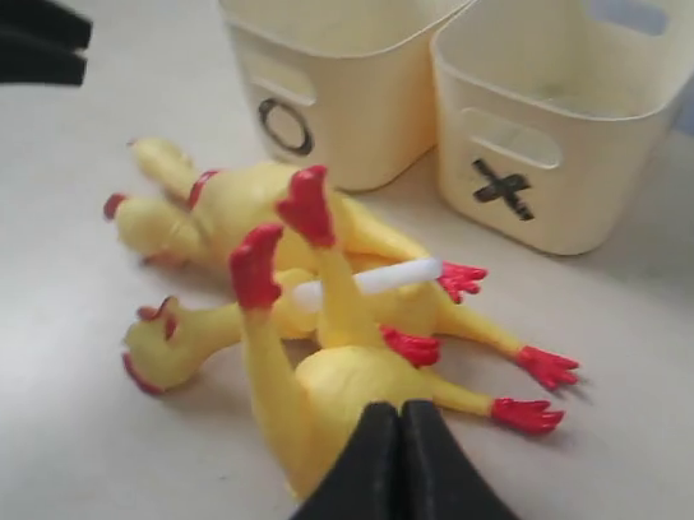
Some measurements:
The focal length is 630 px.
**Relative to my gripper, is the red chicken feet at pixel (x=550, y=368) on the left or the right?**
Confirmed: right.

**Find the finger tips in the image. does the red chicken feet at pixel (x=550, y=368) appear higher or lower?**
In the image, the red chicken feet at pixel (x=550, y=368) appears higher than the finger tips.

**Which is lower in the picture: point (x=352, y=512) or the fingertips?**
Point (x=352, y=512) is lower in the picture.

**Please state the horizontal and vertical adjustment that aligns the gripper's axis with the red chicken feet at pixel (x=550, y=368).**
It's 10.8 cm to the right and 13.7 cm down in the gripper's frame.

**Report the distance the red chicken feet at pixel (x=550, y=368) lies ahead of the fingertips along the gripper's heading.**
Approx. 28.4 cm.

